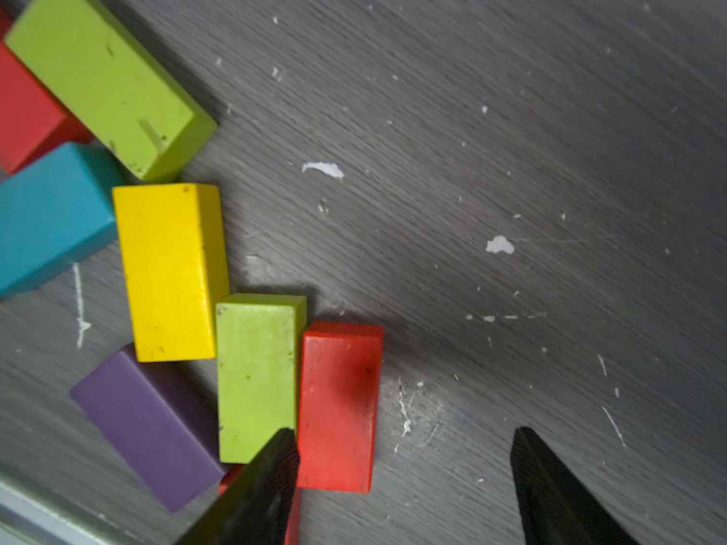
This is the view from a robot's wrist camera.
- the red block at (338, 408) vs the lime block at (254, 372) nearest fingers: The red block
